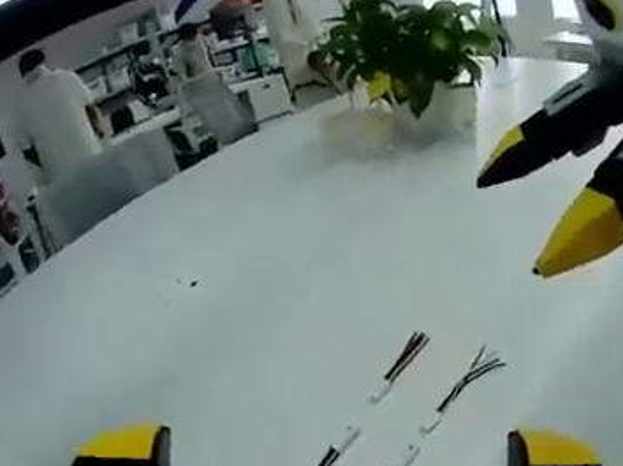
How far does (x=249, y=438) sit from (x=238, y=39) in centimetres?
452.8

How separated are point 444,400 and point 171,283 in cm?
42.7

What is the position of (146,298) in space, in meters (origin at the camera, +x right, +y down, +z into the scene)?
(-0.255, 0.095, 0.526)

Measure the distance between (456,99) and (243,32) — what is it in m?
3.790

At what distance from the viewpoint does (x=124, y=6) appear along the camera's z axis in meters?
4.244

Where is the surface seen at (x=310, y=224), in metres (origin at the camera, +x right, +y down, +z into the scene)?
(-0.002, -0.013, 0.570)

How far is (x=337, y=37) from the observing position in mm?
703

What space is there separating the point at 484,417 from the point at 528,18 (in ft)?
17.318

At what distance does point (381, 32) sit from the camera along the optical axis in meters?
0.631

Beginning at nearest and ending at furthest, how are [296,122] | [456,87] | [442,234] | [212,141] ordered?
[442,234] → [456,87] → [296,122] → [212,141]

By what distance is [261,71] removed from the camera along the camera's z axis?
13.124ft

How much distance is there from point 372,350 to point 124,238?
0.658 metres

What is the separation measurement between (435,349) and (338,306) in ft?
0.401

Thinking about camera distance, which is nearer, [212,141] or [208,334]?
[208,334]

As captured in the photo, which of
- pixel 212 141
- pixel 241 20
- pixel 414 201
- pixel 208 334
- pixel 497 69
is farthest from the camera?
pixel 241 20

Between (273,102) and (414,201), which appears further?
(273,102)

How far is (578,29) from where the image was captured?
3.231 metres

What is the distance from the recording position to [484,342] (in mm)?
299

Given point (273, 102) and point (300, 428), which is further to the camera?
point (273, 102)

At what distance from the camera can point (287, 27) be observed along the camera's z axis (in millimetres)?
1357

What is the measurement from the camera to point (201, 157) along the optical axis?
2778 millimetres

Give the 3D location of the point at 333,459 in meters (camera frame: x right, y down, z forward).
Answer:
(0.014, 0.174, 0.247)

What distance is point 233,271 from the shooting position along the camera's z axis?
51.8cm
